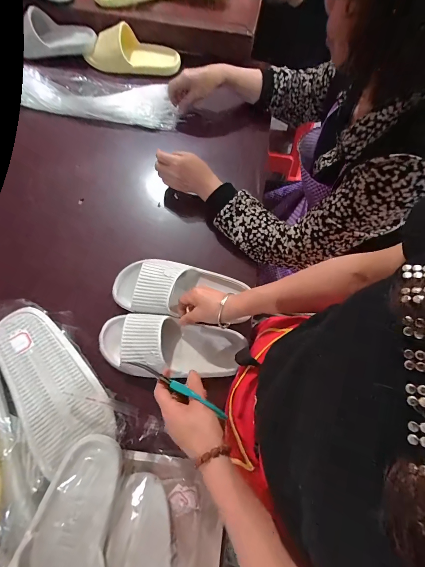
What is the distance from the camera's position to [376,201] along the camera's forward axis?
41.5 centimetres

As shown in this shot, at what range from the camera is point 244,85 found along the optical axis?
65.6cm

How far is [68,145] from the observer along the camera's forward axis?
0.672 meters

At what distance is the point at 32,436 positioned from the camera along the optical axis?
394 mm

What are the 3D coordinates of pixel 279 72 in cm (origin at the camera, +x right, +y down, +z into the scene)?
(15.9, -49.9, 65.8)

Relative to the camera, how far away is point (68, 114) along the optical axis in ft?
2.273

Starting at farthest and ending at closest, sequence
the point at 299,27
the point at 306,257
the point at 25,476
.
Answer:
the point at 299,27
the point at 306,257
the point at 25,476

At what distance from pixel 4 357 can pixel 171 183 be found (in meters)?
0.433

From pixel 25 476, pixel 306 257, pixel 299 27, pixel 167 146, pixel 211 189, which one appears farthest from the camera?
pixel 299 27

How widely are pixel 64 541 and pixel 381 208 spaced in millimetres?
612

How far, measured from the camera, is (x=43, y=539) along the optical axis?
0.330m

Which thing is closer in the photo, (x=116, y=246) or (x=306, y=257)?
(x=306, y=257)

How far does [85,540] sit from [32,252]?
639mm

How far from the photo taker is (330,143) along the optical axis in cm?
60.9

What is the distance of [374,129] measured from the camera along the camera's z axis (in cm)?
43.2

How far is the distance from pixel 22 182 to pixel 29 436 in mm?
575

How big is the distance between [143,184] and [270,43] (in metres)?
0.820

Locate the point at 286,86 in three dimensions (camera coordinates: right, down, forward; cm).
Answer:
(17.7, -47.0, 66.6)

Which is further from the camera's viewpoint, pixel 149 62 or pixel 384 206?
pixel 149 62

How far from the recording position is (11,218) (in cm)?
68.0

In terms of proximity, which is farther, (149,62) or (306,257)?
(149,62)

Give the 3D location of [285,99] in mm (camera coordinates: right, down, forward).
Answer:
(175, -445, 674)

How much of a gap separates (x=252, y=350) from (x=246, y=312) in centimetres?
5.7
